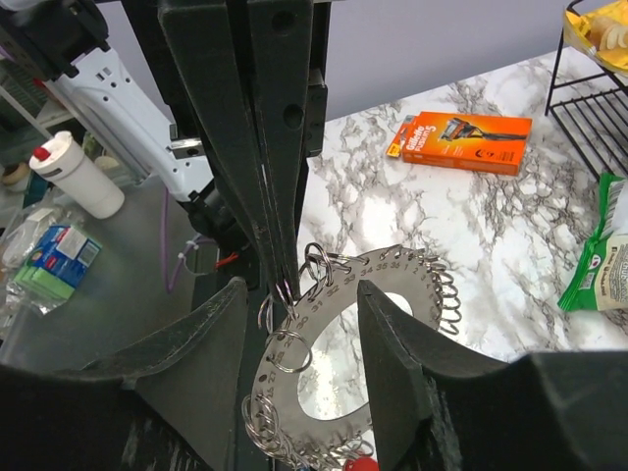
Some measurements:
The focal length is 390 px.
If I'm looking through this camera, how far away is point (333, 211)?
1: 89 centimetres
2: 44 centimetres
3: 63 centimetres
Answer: 3
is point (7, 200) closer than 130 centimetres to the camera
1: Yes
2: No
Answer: 2
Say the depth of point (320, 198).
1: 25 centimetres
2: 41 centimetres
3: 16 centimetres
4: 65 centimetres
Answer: 4
